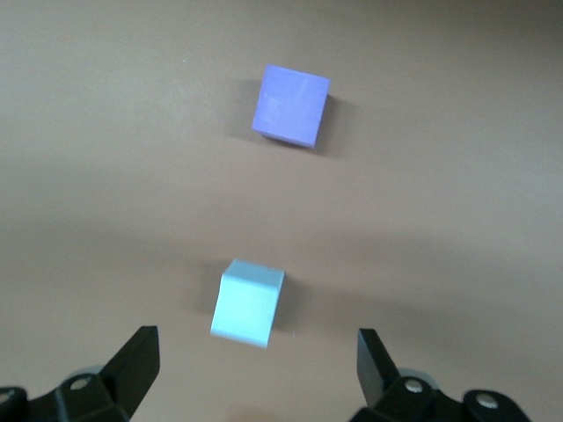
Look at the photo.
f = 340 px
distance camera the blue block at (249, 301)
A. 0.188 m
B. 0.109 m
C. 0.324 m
C

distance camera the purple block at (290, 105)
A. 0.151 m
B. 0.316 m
B

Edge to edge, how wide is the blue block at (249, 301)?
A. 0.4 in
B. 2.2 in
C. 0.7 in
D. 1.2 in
B

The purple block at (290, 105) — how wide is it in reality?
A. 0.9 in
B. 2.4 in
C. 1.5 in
B

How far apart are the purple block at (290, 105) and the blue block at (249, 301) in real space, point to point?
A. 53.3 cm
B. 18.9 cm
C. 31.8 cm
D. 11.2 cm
B

